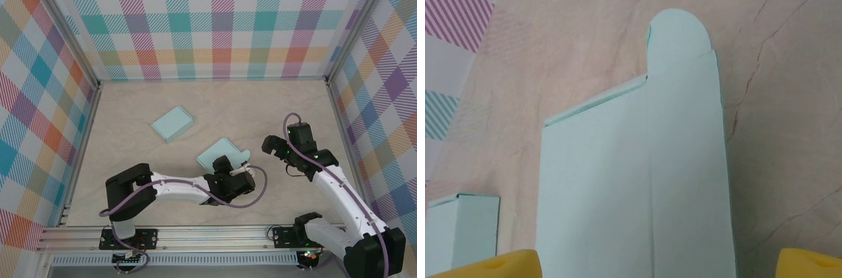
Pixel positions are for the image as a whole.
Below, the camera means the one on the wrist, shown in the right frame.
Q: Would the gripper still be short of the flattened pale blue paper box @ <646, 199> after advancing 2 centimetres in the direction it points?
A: yes
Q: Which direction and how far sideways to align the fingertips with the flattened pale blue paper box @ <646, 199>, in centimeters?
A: left 0.5
